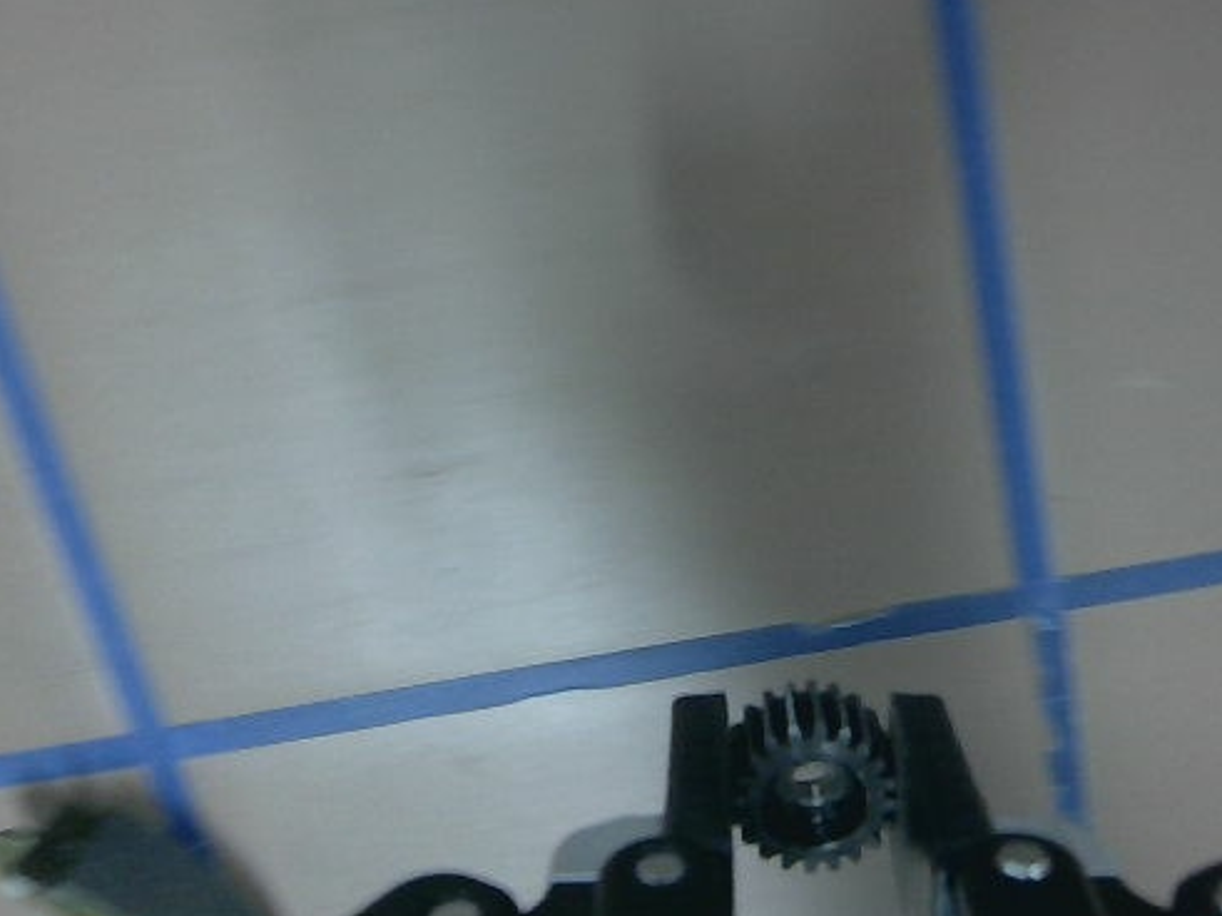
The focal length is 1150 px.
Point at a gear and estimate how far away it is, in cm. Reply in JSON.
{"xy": [815, 770], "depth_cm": 14.2}
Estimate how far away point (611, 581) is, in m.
0.300
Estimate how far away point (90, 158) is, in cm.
26.6
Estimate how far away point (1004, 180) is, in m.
0.278
